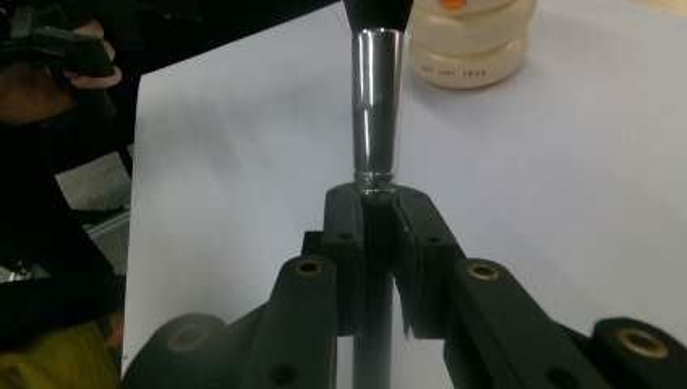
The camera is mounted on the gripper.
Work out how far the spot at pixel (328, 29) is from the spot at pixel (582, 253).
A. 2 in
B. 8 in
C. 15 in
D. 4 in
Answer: C
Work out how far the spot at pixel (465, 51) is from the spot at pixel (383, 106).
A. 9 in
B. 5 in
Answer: A
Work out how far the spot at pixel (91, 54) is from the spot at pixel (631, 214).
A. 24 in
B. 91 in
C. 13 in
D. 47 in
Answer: C
